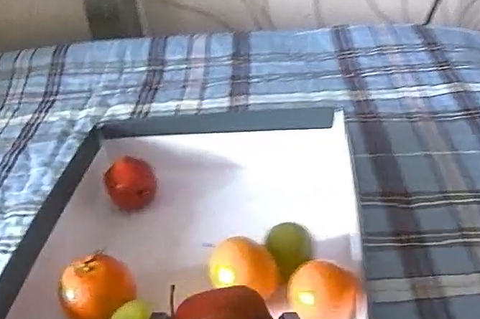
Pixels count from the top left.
Input: From the camera's view, compared with the red fruit @ x=131, y=180, is the green fruit @ x=290, y=244 right or left?
Output: right
Input: Is the width of the red fruit @ x=131, y=180 greater than 20 millimeters?
Output: yes
Input: in the picture, is the green fruit @ x=290, y=244 down or up relative to the red fruit @ x=131, y=180?
Output: down
